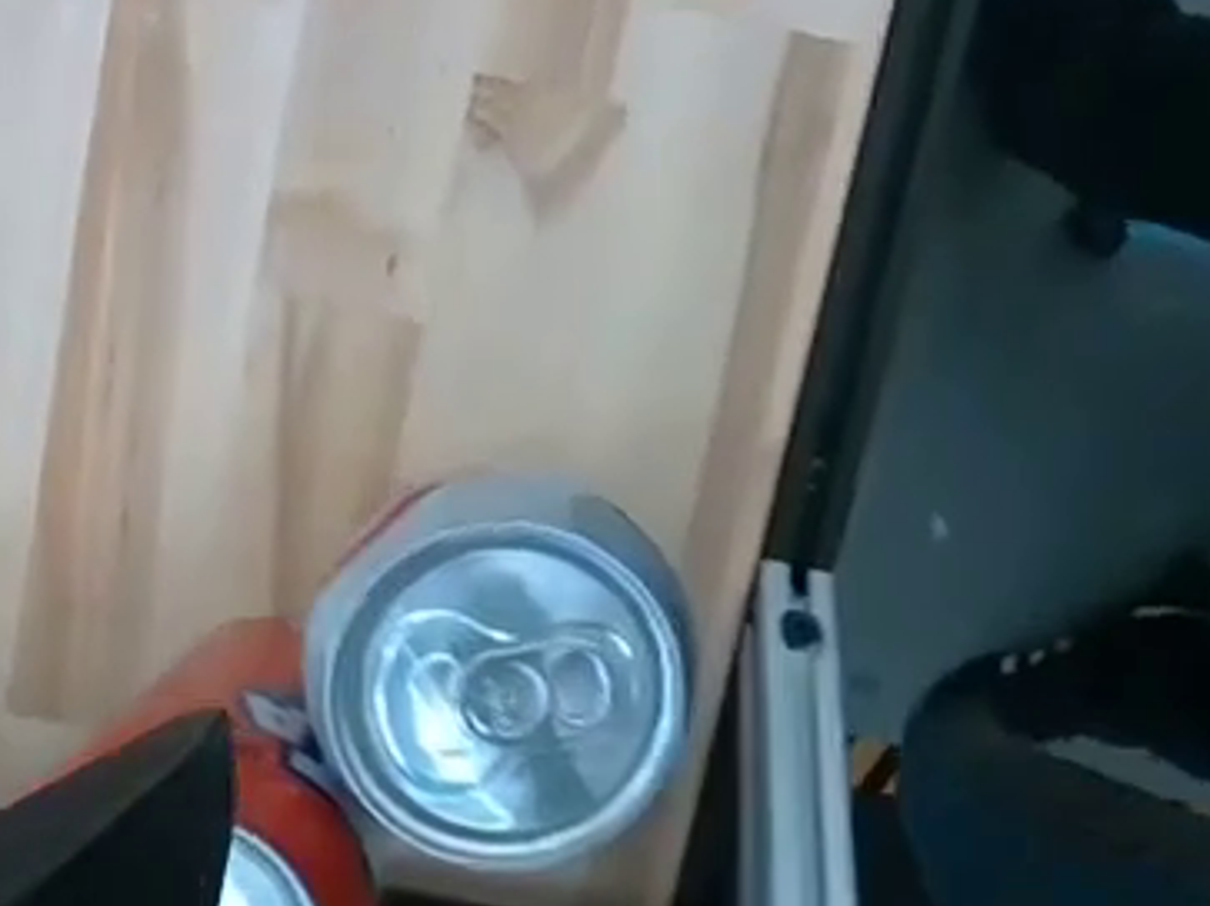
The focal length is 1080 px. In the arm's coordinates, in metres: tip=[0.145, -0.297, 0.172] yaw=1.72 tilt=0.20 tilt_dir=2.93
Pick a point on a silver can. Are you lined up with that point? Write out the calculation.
Silver can: pixel (501, 674)
Spot straight below the gripper: (519, 639)
Error right in the image ~ -0.003 m
Error up in the image ~ -0.006 m
Image right, in the arm's axes = (cos(yaw), sin(yaw)) = (cos(1.72), sin(1.72)) = (-0.149, 0.989)
Image up, in the arm's axes = (-sin(yaw), cos(yaw)) = (-0.989, -0.149)
Move = error right * image right + error up * image up = -0.003 * (-0.149, 0.989) + (-0.006) * (-0.989, -0.149) = (0.006, -0.002) m
Target = tip + move = (0.145, -0.297) + (0.006, -0.002) = (0.151, -0.299) m
Distance to move = sqrt(0.006**2 + (-0.002)**2) = 0.006 m
Lined up (within 0.02 m)? 0.006 < 0.02, so yes
